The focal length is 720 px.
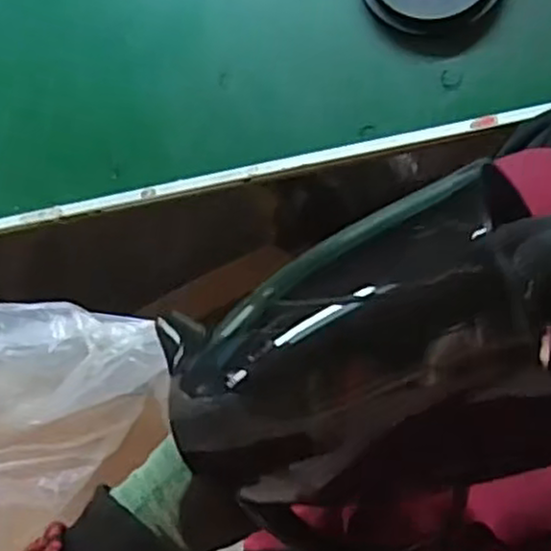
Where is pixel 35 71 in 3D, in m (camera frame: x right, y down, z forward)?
(-0.216, -0.185, 0.654)

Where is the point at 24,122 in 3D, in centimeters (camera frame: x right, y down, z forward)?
(-22.7, -14.0, 66.1)

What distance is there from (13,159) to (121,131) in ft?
0.35

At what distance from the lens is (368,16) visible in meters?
0.58

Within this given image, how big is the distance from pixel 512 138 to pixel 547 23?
95 millimetres

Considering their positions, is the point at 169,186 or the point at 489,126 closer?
the point at 489,126

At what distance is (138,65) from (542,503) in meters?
0.47

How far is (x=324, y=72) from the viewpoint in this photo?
0.61m

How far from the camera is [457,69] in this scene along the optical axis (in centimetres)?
57.1

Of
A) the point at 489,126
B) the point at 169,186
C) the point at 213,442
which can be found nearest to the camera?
the point at 213,442

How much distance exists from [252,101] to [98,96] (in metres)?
0.14

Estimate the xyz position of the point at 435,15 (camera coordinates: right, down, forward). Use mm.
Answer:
(127, -206, 555)

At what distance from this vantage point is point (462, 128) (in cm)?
58.0

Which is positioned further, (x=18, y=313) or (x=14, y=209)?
(x=14, y=209)

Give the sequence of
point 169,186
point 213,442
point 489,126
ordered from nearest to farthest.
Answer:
point 213,442
point 489,126
point 169,186

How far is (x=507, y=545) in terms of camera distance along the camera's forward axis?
17.78 inches

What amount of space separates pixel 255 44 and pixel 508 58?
0.21 meters

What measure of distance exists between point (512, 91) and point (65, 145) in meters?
0.39

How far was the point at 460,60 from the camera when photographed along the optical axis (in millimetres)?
570

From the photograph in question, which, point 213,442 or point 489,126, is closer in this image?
point 213,442

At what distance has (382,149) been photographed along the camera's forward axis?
0.59 meters

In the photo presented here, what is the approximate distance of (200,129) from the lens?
0.64m

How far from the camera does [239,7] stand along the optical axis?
24.11 inches
